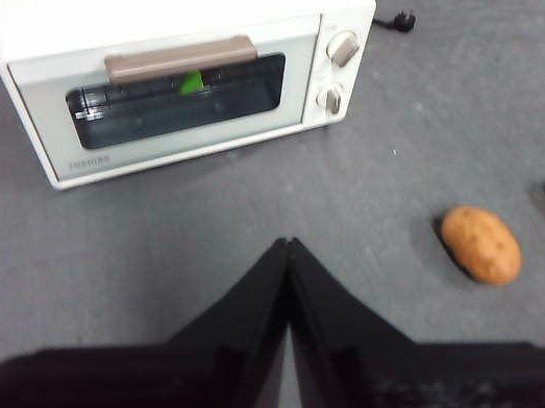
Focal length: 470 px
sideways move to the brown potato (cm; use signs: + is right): +20.3
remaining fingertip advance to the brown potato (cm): 33.6
